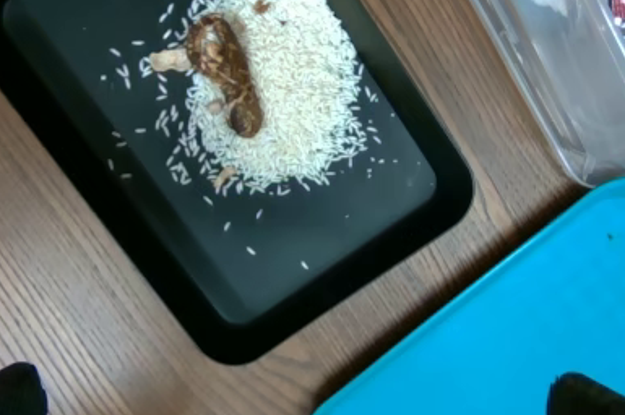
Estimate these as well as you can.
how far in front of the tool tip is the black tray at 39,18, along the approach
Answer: 26.0 centimeters
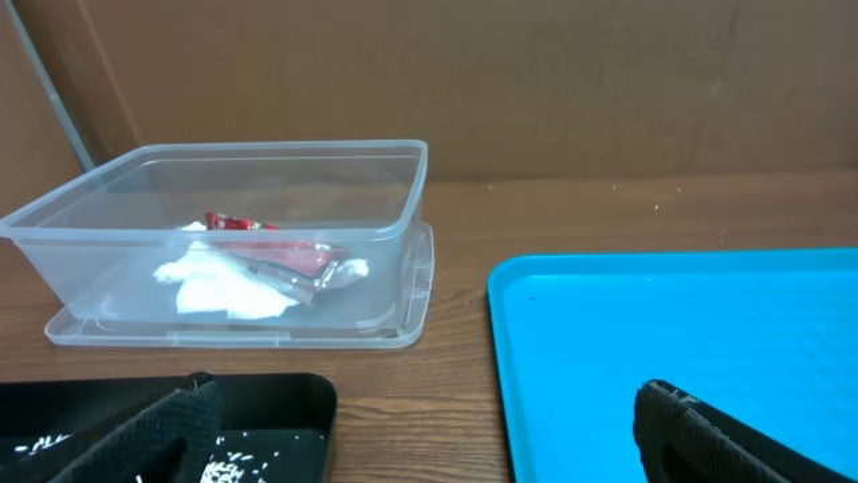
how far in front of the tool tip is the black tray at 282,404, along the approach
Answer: 12.6 centimeters
